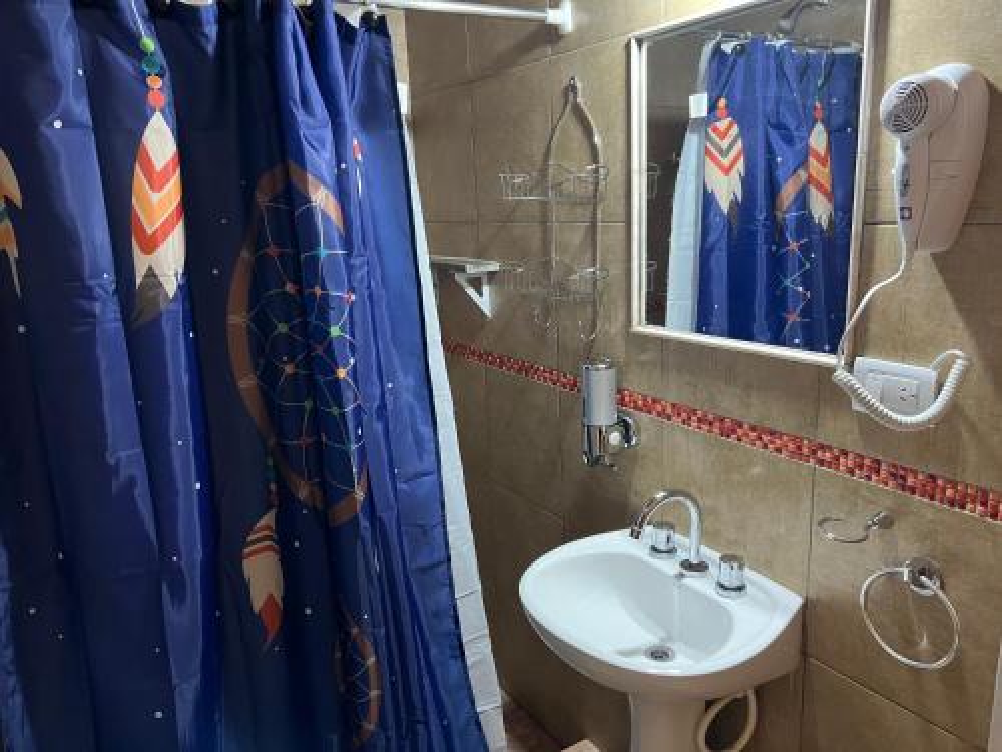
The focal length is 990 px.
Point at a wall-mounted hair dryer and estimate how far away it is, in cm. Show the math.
Pixel: (928, 203)
Endpoints: (892, 428), (952, 63)
Apparent span = √((952 − 892)² + (428 − 63)²) = 370 px
Real span ≈ 42.5 cm
Depth = focal length × real span / apparent span = 990 × 42.5 / 370 = 113.7 cm
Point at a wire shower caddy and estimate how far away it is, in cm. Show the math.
Pixel: (556, 193)
Endpoints: (572, 77), (586, 355)
Apparent span = √((586 − 572)² + (355 − 77)²) = 278 px
Real span ≈ 50.6 cm
Depth = focal length × real span / apparent span = 990 × 50.6 / 278 = 180.2 cm
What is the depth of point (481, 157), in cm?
199.1
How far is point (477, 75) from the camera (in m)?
1.96
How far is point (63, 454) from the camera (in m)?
1.24
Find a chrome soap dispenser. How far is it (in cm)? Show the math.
Pixel: (604, 416)
Endpoints: (596, 359), (610, 466)
Apparent span = √((610 − 596)² + (466 − 359)²) = 108 px
Real span ≈ 18.3 cm
Depth = focal length × real span / apparent span = 990 × 18.3 / 108 = 167.8 cm
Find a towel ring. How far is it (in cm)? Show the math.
Pixel: (924, 588)
Endpoints: (904, 562), (932, 670)
Apparent span = √((932 − 904)² + (670 − 562)²) = 112 px
Real span ≈ 14.3 cm
Depth = focal length × real span / apparent span = 990 × 14.3 / 112 = 126.4 cm
